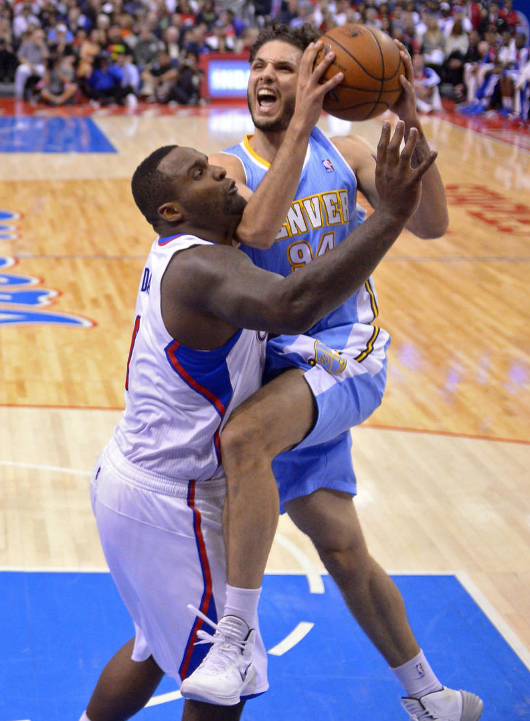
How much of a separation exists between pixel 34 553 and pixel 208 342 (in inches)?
94.8

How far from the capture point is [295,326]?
239 centimetres

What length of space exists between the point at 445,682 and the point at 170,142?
40.7ft

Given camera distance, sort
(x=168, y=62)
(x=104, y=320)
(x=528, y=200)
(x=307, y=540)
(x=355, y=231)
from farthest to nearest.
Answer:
(x=168, y=62) → (x=528, y=200) → (x=104, y=320) → (x=307, y=540) → (x=355, y=231)

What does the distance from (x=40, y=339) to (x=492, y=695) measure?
4679 mm

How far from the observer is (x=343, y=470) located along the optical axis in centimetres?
322

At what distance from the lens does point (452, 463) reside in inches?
222

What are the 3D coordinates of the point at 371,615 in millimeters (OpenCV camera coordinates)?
(325, 778, 3231)

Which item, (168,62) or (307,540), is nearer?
(307,540)

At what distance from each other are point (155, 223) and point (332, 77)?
608mm

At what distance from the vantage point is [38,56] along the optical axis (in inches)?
800

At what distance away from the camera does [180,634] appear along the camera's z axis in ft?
8.89

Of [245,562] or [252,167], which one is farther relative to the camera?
[252,167]

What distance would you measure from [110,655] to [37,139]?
1339 centimetres

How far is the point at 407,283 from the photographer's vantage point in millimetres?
9107

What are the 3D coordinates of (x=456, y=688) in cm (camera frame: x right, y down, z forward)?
(68, 116, 376)

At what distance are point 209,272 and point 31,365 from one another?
4.71 m

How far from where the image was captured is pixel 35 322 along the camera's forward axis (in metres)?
7.86

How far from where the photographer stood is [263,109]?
3228mm

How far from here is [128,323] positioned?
7.88m

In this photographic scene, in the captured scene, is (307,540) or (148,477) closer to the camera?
(148,477)

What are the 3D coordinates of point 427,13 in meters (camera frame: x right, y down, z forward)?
(3.56, -7.59, 23.10)

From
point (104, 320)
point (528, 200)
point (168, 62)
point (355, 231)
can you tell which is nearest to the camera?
point (355, 231)
